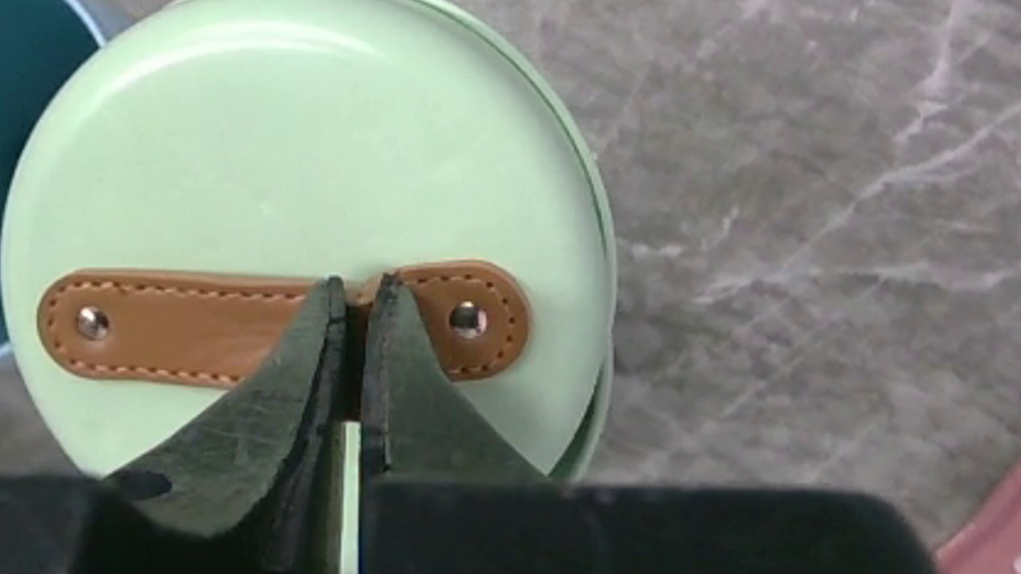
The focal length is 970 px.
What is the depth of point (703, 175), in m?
0.35
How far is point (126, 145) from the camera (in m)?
0.15
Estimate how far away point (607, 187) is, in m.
0.36
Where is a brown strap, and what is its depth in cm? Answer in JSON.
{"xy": [141, 325], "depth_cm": 15.8}
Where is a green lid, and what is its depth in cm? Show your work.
Location: (310, 126)
Edges: (5, 223), (609, 219)
Apparent span = √((609 − 5)² + (223 − 219)²) = 604 px
Physical span ≈ 10.0 cm
Distance from the camera = focal length × physical span ÷ apparent span = 970 × 10.0 ÷ 604 = 16.1 cm
